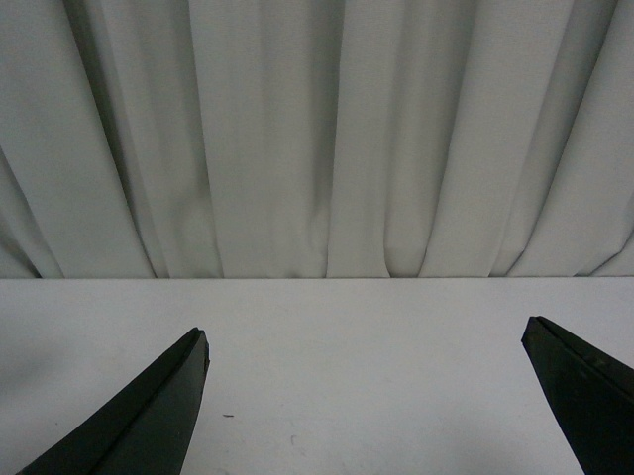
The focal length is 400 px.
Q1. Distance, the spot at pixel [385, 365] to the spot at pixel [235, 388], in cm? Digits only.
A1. 16.6

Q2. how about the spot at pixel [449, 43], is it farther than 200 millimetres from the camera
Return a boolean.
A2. True

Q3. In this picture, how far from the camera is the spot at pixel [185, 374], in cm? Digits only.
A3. 8.9

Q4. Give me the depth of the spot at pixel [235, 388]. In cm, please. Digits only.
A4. 41.5

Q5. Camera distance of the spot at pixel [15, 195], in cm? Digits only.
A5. 50.5

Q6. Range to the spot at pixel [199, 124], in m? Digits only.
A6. 0.452

